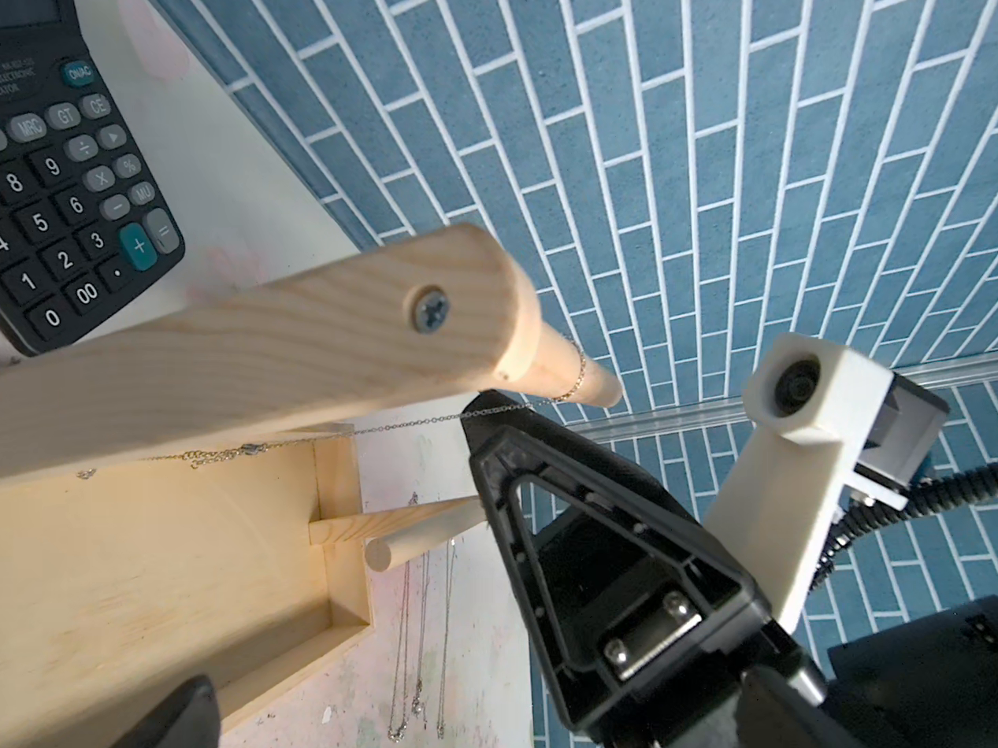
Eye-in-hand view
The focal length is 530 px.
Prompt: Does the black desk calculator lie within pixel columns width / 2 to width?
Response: No.

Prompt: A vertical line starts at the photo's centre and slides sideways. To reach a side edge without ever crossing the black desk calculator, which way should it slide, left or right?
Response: Right.

